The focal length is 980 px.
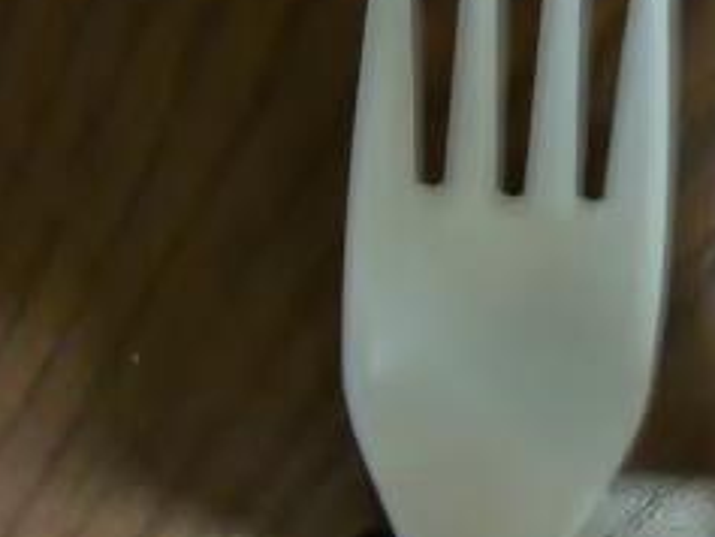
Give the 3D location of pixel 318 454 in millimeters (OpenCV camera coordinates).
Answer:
(-3, 18, 97)

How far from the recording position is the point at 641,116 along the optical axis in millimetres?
74

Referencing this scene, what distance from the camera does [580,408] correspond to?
0.082 metres

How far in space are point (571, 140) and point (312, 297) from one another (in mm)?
28

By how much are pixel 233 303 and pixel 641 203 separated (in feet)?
0.123

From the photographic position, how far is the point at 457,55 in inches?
3.00

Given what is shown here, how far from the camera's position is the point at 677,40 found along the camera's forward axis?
71 millimetres

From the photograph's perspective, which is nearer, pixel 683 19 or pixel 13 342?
pixel 683 19

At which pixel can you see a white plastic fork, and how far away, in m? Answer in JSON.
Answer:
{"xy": [508, 288], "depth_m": 0.080}

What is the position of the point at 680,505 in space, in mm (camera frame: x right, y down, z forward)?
(30, 22, 89)

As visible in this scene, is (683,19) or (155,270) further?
(155,270)

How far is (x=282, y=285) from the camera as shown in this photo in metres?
0.090

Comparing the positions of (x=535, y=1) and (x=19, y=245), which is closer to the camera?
(x=535, y=1)

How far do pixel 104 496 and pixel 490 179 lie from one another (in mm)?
53

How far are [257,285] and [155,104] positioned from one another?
1.8cm

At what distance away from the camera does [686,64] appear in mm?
72

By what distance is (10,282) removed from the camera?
0.318 ft

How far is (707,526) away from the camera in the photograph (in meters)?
0.089
